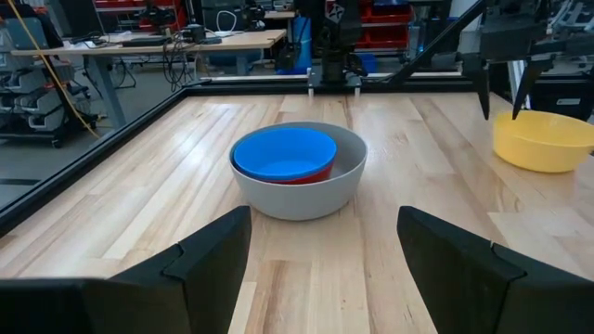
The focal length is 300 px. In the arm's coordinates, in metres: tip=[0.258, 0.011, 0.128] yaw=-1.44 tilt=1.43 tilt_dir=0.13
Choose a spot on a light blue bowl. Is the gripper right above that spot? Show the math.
Light blue bowl: at (282, 152)
Where the gripper would land: below the picture
Error right in the picture ≈ -0.036 m
Error up in the picture ≈ 0.279 m
Picture right, in the arm's axes = (cos(yaw), sin(yaw)) = (cos(-1.44), sin(-1.44)) = (0.130, -0.991)
Picture up, in the arm's axes = (-sin(yaw), cos(yaw)) = (0.991, 0.130)
Move = error right × picture right + error up × picture up = -0.036 × (0.130, -0.991) + 0.279 × (0.991, 0.130) = (0.272, 0.072) m
New position = tip + move = (0.258, 0.011) + (0.272, 0.072) = (0.530, 0.083) m
Length of the move = √(0.272² + 0.072²) = 0.281 m
Lined up (within 0.02 m)? 0.281 ≥ 0.02, so no
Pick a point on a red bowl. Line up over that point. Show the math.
Red bowl: at (325, 173)
Where the gripper would land: below the picture
Error right in the picture ≈ 0.016 m
Error up in the picture ≈ 0.205 m
Picture right, in the arm's axes = (cos(yaw), sin(yaw)) = (cos(-1.44), sin(-1.44)) = (0.130, -0.991)
Picture up, in the arm's axes = (-sin(yaw), cos(yaw)) = (0.991, 0.130)
Move = error right × picture right + error up × picture up = 0.016 × (0.130, -0.991) + 0.205 × (0.991, 0.130) = (0.205, 0.011) m
New position = tip + move = (0.258, 0.011) + (0.205, 0.011) = (0.463, 0.022) m
Length of the move = √(0.205² + 0.011²) = 0.205 m
Lined up before the move (within 0.02 m)? 0.205 ≥ 0.02, so no
